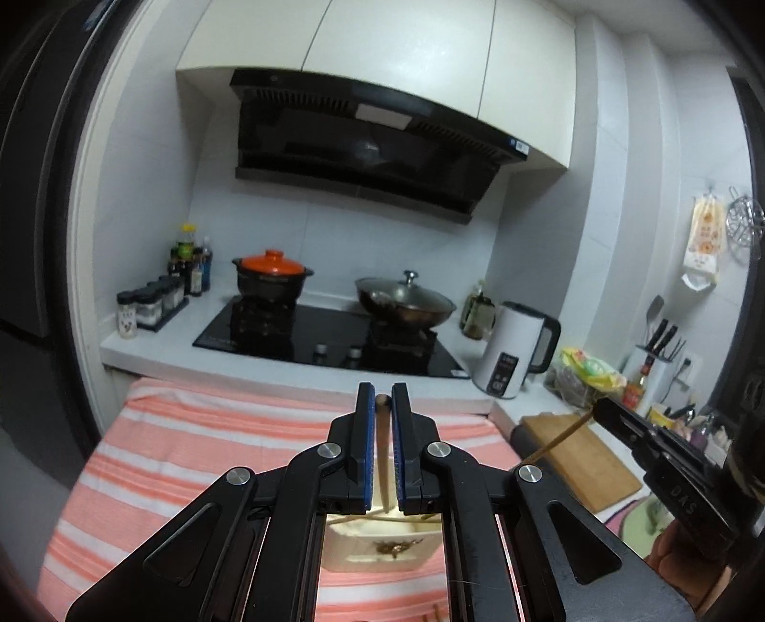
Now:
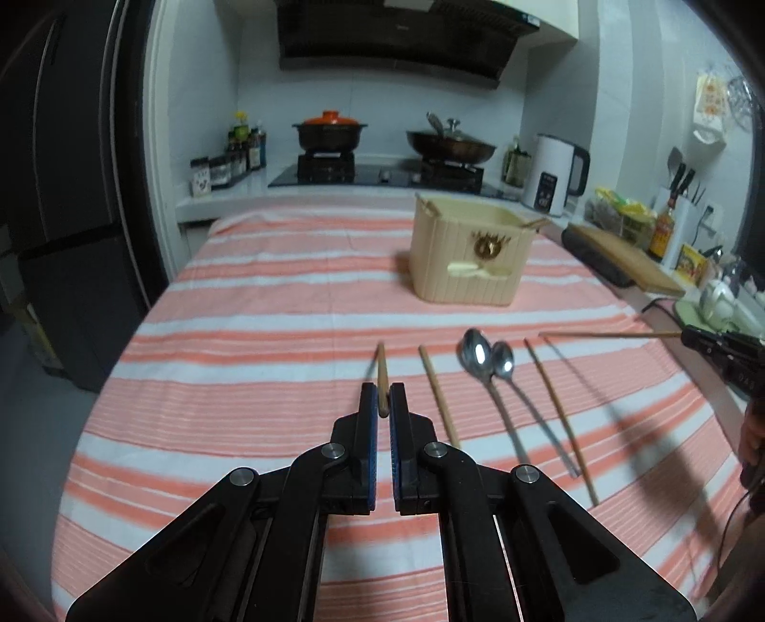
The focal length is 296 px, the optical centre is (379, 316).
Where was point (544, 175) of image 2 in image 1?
[503, 356]
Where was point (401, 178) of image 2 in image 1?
[338, 351]
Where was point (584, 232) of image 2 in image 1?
[536, 432]
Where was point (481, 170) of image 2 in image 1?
[434, 334]
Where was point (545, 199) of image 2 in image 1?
[500, 382]
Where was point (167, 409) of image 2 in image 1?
out of view
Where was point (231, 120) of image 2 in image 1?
[177, 233]
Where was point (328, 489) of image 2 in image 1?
on the gripper
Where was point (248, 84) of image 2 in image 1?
[203, 189]
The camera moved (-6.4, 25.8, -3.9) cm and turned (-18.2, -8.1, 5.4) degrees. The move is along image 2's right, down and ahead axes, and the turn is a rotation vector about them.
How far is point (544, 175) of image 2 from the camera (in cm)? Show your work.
Same point in image 1: (503, 356)
Lens distortion: too large to triangulate
Depth by eye ~ 69.1 cm
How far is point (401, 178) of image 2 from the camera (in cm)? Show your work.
Same point in image 1: (338, 351)
Lens distortion: too large to triangulate
Depth by eye ~ 84.6 cm
